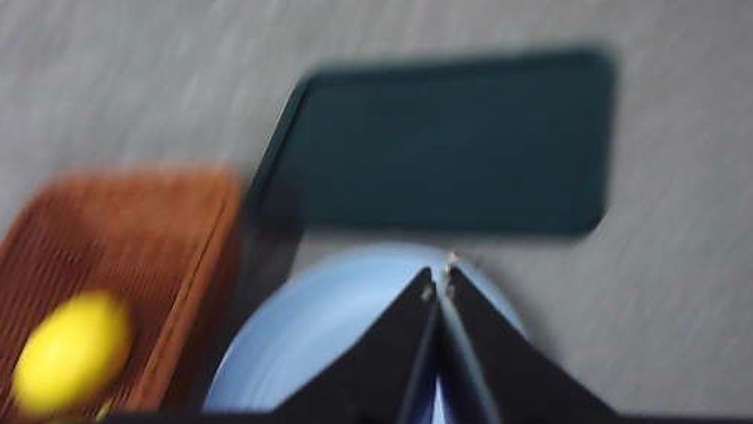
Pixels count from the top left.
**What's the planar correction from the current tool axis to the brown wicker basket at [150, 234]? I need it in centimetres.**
Left: 21.6 centimetres, down: 16.4 centimetres.

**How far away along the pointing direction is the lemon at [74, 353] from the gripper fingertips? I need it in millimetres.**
247 millimetres.

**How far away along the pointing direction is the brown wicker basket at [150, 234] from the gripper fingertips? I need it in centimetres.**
34.1 centimetres.

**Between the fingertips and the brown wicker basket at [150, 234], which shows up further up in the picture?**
The brown wicker basket at [150, 234].

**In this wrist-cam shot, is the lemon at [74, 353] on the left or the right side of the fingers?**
Left.

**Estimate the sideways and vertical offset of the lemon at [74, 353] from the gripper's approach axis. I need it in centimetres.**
Left: 23.2 centimetres, down: 19.9 centimetres.

